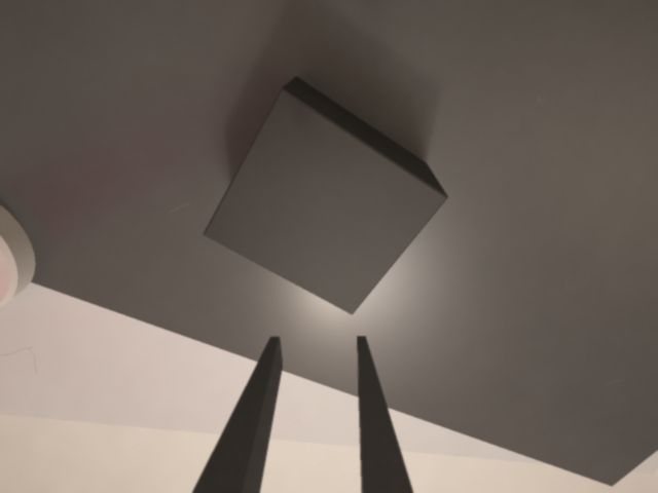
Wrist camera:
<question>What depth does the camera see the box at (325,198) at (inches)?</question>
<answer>7.6 in.</answer>
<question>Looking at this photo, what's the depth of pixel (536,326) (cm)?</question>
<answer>29.4 cm.</answer>
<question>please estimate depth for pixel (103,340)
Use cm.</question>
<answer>31.5 cm.</answer>
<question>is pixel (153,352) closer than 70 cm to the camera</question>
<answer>Yes.</answer>
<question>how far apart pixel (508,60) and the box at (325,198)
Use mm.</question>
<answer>125 mm.</answer>
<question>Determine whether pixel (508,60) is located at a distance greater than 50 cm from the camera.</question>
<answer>No.</answer>
